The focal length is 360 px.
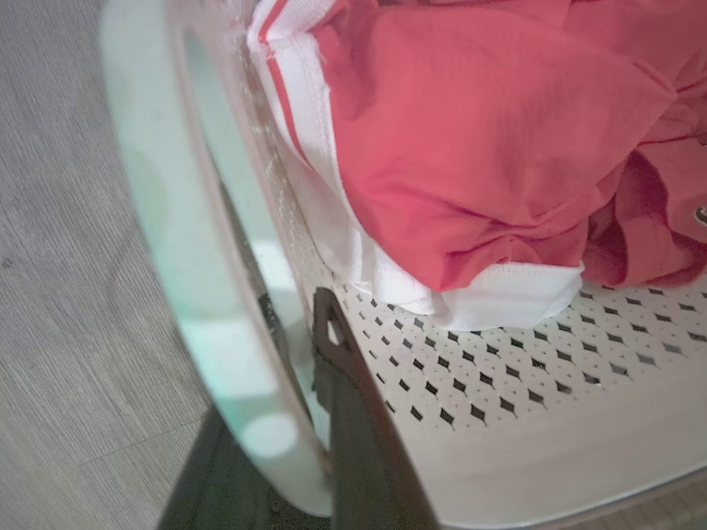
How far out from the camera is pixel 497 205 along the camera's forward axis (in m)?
0.17

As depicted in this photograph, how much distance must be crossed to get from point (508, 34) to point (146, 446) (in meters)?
0.48

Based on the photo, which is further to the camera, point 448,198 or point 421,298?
point 421,298

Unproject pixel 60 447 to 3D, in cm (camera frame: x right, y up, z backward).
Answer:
(-32.8, -20.8, -36.5)

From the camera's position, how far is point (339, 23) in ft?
0.49

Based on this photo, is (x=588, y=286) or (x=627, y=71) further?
(x=588, y=286)

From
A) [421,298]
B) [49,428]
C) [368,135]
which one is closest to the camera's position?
[368,135]

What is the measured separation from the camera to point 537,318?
21.5 centimetres

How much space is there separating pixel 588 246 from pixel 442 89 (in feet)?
0.47

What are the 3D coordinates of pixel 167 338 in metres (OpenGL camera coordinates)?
(-0.193, -0.078, -0.357)

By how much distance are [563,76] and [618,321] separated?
142 mm

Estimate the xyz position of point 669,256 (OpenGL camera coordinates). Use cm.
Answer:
(17.3, 0.5, -21.2)

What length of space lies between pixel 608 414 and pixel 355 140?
167 mm

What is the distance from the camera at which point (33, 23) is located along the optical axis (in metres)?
0.27

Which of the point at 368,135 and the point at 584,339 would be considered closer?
the point at 368,135

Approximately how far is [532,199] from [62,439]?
50.1 cm

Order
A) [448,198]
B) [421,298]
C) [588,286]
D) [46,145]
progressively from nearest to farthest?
[448,198] < [421,298] < [588,286] < [46,145]

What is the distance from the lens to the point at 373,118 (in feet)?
0.46

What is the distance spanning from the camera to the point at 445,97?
5.94 inches

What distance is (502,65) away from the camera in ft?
0.50

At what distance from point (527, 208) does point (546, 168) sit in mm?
20

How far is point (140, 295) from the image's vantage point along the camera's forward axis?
342 mm

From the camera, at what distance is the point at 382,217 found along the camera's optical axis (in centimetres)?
15.7
